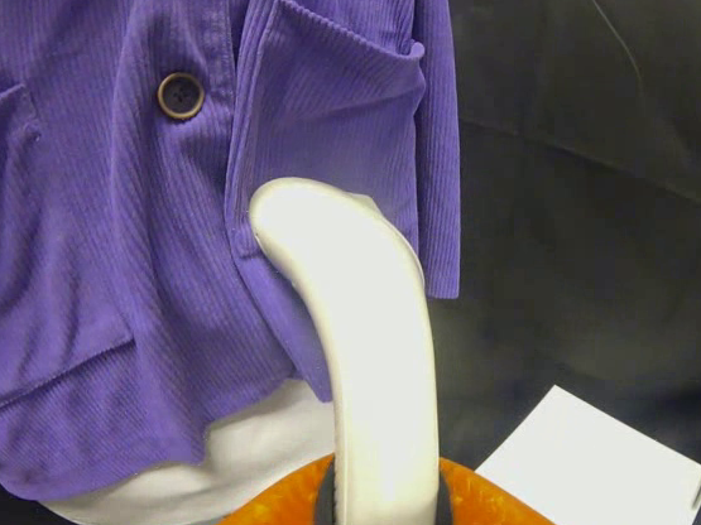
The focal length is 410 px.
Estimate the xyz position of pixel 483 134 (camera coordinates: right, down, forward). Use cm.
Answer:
(20.7, -23.8, 61.0)

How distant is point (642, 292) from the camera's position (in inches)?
19.33

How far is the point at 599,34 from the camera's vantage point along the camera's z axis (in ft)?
1.354

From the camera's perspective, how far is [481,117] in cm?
60.1

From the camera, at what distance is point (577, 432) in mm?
528

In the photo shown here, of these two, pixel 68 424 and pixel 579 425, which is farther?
pixel 579 425

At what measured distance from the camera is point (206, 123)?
0.152 meters

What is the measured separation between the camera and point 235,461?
0.226 m

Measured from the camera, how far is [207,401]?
0.654 ft

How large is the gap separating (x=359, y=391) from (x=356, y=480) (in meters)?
0.031

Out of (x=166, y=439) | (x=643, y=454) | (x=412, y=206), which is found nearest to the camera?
(x=166, y=439)

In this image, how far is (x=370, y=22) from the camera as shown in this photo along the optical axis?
18.0 cm

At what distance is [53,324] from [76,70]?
12.2 cm

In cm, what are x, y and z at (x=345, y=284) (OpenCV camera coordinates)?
(-0.2, 0.8, 13.7)

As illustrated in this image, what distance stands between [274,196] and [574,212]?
1.707ft

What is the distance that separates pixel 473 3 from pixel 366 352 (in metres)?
0.693

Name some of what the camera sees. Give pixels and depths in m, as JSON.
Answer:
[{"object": "garment steamer", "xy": [374, 383], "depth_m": 0.120}]

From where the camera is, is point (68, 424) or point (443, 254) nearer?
point (68, 424)
